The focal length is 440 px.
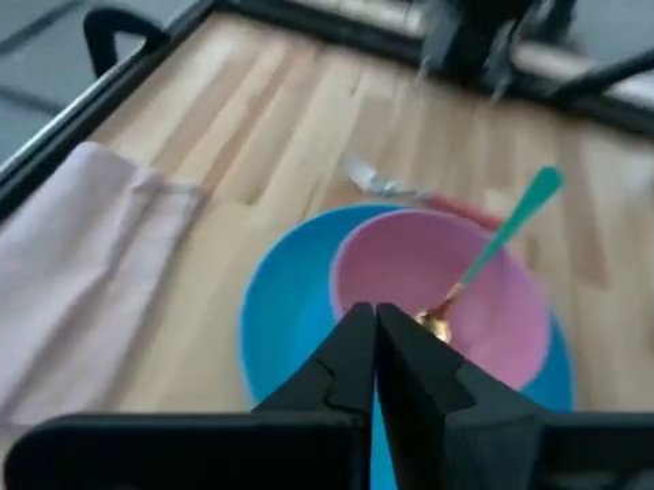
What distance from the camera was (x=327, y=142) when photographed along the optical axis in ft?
1.65

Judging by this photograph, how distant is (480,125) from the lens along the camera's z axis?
0.57 m

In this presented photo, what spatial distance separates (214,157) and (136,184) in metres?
0.09

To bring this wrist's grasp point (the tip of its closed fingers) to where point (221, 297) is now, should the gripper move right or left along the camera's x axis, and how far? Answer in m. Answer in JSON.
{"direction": "left", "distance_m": 0.100}

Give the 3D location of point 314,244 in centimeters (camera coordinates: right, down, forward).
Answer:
(-1.1, -0.1, 38.2)

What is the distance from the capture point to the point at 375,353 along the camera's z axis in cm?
7.9

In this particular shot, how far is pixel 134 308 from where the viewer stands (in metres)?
0.34

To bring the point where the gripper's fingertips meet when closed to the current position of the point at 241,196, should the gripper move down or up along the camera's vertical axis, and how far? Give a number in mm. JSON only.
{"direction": "up", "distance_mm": 67}

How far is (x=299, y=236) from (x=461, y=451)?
12.83 inches

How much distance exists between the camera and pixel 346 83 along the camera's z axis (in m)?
0.58

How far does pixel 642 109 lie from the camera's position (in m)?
0.64

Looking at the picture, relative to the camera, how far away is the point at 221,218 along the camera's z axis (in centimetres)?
41.2

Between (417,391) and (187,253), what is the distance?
0.34 m

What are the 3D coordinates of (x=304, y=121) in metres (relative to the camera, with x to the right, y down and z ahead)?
(-0.026, -0.144, 0.520)

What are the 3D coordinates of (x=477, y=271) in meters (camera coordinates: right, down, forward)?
(0.122, 0.022, 0.352)

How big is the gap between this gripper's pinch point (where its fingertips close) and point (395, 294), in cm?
25.3

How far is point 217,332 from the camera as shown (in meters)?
0.34

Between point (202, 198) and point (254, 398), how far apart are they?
20.8 centimetres

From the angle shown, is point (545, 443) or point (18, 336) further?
point (18, 336)

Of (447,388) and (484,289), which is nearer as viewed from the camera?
(447,388)

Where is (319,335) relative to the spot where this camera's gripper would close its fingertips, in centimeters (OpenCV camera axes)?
(-2.0, 5.3, 24.5)

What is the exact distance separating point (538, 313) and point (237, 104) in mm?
396

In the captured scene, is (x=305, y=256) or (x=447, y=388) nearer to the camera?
(x=447, y=388)

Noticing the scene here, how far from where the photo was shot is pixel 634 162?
1.897 feet

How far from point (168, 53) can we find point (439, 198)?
14.80 inches

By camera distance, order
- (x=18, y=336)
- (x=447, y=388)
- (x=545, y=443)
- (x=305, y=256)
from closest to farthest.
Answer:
(x=545, y=443) < (x=447, y=388) < (x=18, y=336) < (x=305, y=256)

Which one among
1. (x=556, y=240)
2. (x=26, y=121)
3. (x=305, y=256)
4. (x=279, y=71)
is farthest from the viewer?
(x=26, y=121)
